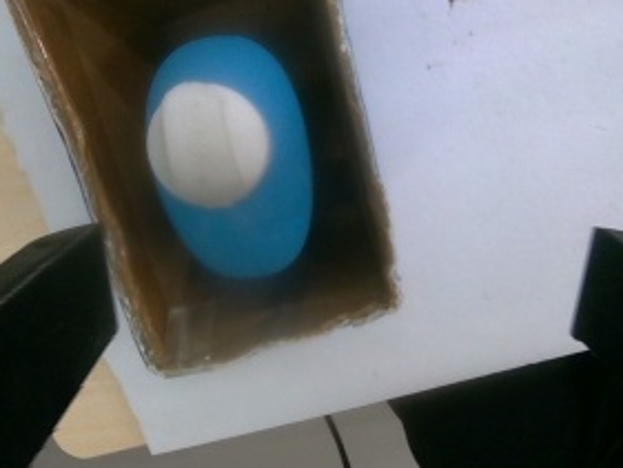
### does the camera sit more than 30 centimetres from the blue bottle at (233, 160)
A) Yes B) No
B) No

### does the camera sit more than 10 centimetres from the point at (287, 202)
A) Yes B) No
A) Yes

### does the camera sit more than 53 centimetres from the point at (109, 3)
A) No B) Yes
A) No

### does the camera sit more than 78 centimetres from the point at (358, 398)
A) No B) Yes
A) No

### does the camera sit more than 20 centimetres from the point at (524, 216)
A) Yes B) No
A) Yes

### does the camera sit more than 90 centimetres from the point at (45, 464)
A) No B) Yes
B) Yes

